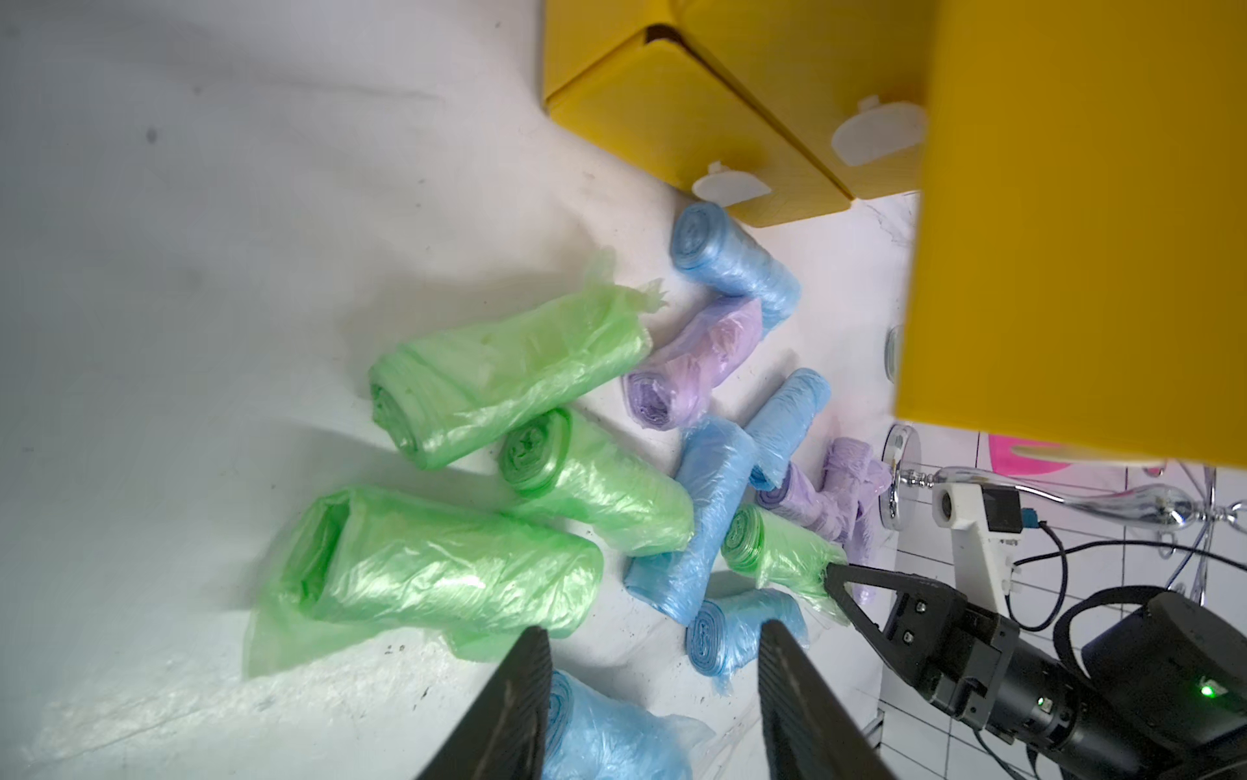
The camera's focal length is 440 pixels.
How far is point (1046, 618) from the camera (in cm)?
59.5
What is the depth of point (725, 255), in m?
0.249
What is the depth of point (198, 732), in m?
0.122
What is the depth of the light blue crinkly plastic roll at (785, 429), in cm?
33.2
